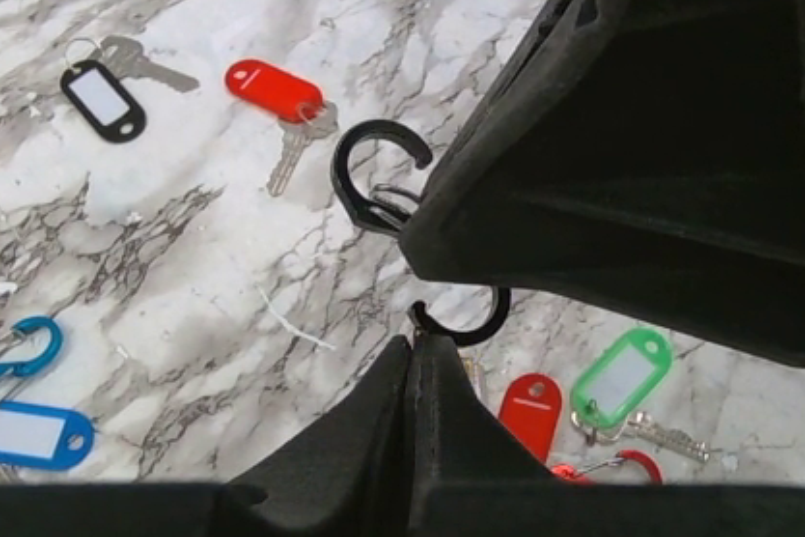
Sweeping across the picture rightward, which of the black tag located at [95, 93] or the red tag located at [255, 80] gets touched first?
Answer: the black tag
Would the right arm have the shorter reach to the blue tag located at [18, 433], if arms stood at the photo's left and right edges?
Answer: no
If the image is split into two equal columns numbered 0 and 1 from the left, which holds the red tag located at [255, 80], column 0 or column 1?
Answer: column 0
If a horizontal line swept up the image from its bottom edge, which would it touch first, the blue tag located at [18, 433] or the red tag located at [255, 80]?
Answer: the blue tag
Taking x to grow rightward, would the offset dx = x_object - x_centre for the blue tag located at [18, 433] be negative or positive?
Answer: negative
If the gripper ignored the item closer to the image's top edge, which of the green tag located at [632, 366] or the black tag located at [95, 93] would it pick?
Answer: the green tag
